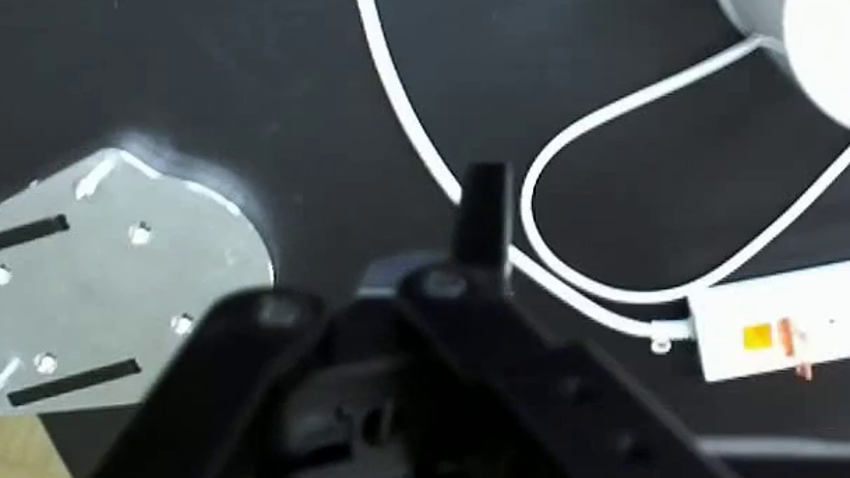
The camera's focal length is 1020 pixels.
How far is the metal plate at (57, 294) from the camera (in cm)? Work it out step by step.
Actual size ~ 16.1 cm
Opposite edges: (12, 198), (119, 404)
Apparent size = sqrt((119 - 12)**2 + (404 - 198)**2) = 232 px
Depth = focal length * actual size / apparent size = 1020 * 16.1 / 232 = 70.8 cm
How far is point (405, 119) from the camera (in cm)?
65.7
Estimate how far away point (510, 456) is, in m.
0.10
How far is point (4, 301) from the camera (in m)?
0.68
